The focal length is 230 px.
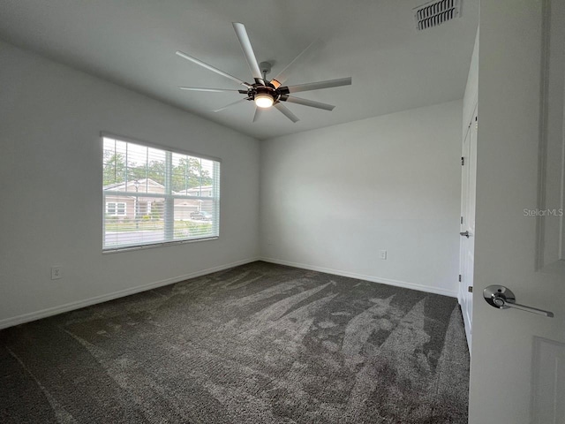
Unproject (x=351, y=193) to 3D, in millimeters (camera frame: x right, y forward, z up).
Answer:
(1205, 4035, 315)

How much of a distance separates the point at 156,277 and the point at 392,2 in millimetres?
3995

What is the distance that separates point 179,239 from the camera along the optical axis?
12.1 feet

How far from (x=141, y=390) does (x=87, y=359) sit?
648mm

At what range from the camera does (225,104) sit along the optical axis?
3.41 metres

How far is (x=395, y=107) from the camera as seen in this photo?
11.2 feet

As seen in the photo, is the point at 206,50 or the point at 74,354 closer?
the point at 74,354

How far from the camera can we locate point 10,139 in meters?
2.21

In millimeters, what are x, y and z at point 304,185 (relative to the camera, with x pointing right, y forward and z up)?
(428, 4598, 516)

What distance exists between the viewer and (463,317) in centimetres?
256

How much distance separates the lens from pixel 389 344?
2.07m

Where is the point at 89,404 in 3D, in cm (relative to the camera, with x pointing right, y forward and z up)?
(-116, 140, -115)

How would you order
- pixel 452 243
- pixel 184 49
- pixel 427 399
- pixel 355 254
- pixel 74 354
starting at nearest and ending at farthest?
pixel 427 399 → pixel 74 354 → pixel 184 49 → pixel 452 243 → pixel 355 254

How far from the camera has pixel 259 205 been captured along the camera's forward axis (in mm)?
5230

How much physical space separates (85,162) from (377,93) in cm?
364

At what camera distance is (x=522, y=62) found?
2.20 feet

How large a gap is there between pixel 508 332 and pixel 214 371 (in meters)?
1.74

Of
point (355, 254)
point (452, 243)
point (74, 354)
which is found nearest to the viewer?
point (74, 354)

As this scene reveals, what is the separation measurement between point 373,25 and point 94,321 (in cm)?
378

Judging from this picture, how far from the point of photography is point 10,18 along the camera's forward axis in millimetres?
1891

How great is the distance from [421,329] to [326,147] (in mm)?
3150

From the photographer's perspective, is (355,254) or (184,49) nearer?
(184,49)

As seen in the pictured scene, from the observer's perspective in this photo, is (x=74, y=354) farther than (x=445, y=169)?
No
